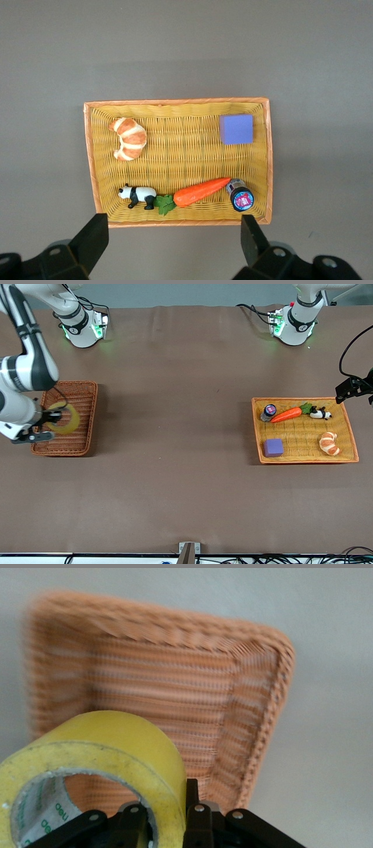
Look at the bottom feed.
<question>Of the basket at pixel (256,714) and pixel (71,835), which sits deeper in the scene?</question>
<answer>basket at pixel (256,714)</answer>
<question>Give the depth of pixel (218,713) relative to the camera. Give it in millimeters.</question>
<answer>296</answer>
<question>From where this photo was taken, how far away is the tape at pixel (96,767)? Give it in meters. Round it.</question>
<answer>0.11</answer>
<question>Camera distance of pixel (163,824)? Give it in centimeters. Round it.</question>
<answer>12</answer>
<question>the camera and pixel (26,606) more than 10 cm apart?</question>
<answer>yes</answer>
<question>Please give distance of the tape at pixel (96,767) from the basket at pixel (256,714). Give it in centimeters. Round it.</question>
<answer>20</answer>
